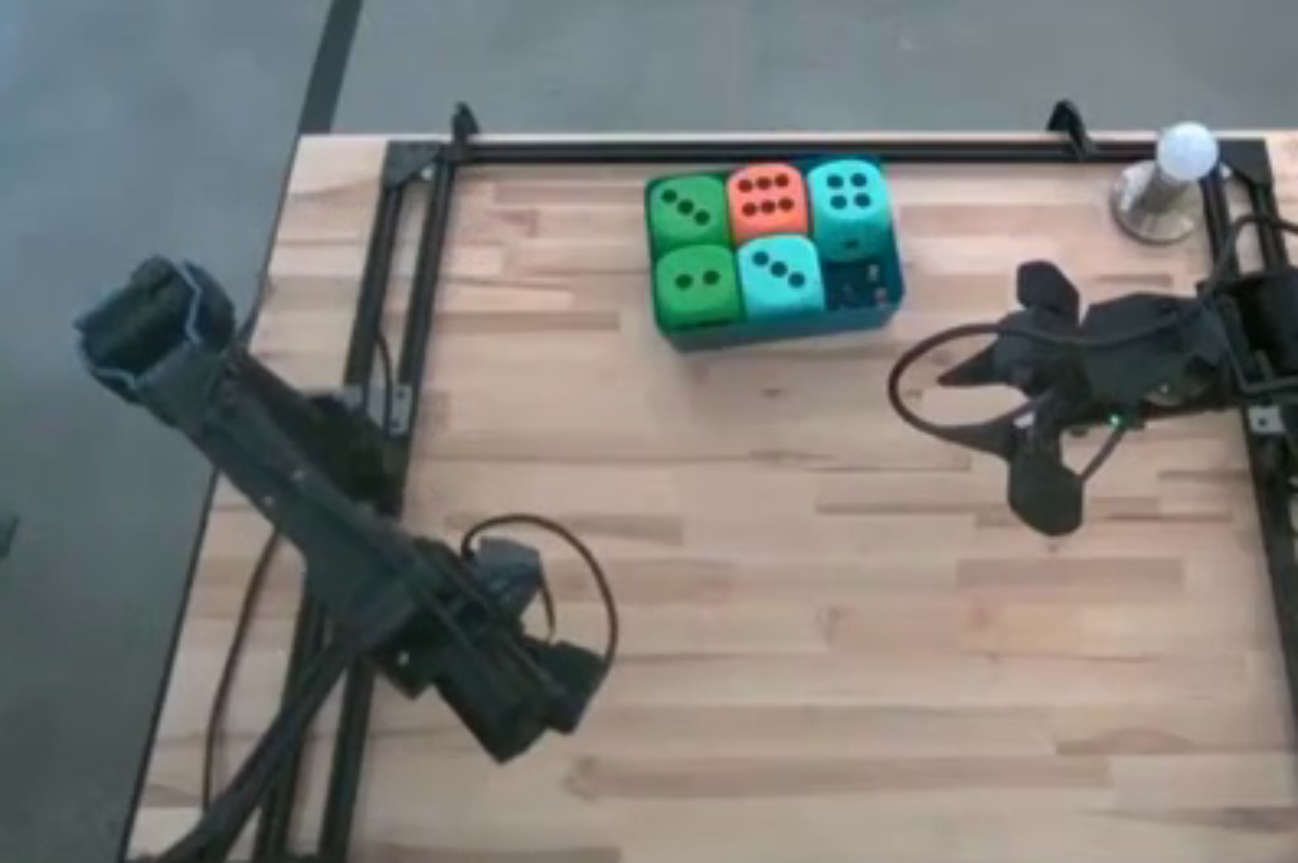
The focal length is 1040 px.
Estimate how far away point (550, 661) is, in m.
0.79
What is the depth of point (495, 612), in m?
0.68
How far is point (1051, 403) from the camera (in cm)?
64.3
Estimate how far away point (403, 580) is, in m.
0.64
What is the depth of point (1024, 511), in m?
0.67
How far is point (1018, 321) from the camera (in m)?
0.67
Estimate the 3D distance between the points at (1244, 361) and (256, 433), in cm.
59.5
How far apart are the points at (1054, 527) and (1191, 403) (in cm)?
12.1
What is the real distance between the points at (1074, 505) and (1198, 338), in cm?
16.0
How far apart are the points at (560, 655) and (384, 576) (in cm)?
19.7
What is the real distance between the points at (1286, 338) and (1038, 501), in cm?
17.9
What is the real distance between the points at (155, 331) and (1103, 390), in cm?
61.4
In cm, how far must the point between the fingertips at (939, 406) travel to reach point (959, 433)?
3.7
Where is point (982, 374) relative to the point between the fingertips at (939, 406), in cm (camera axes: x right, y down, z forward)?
3.0, -2.5, -0.7
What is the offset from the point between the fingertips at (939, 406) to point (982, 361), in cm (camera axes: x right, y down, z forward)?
2.8, -3.5, -1.8
